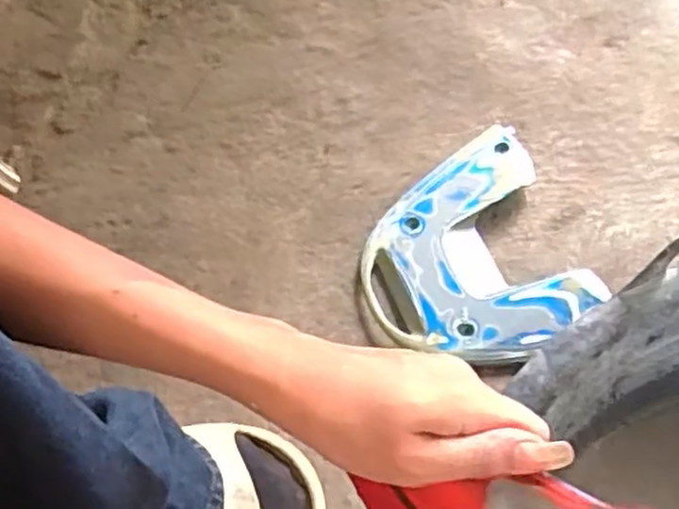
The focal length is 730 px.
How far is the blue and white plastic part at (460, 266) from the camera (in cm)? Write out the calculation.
Edges: (365, 302), (536, 178)
Actual size ≈ 17.3 cm
Size in pixels = sqrt((536 - 365)^2 + (302 - 178)^2) = 211 px
Depth = focal length * actual size / size in pixels = 730 * 17.3 / 211 = 59.9 cm
